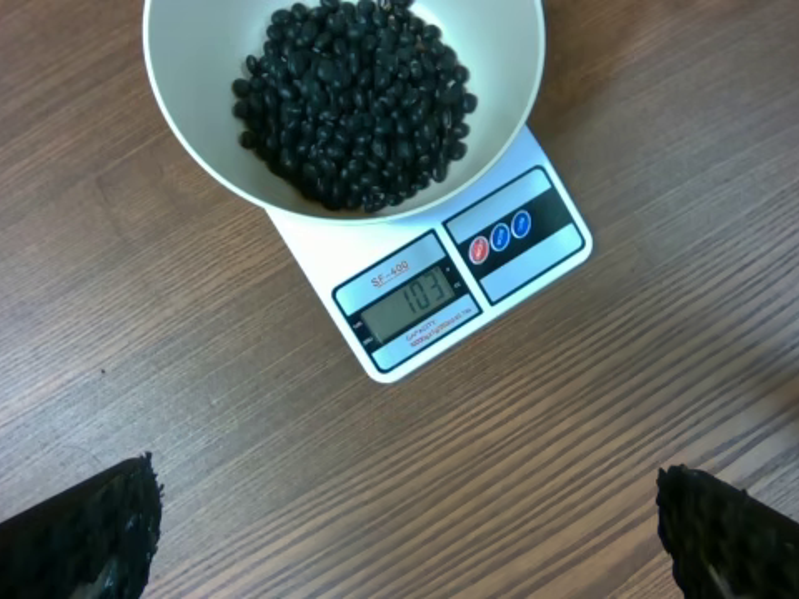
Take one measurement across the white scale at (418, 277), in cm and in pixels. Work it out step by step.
Real span: about 15.1 cm
Edge pixels: (325, 303), (550, 164)
Span in pixels = sqrt((550 - 325)^2 + (303 - 164)^2) = 264 px
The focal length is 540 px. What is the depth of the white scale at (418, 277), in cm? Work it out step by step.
Depth = focal length * real span / span in pixels = 540 * 15.1 / 264 = 30.9 cm
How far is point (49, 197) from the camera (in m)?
0.313
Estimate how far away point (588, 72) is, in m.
0.342
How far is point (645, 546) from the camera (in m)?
0.323
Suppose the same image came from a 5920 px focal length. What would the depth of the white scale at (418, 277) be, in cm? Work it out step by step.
Depth = focal length * real span / span in pixels = 5920 * 15.1 / 264 = 338.6 cm
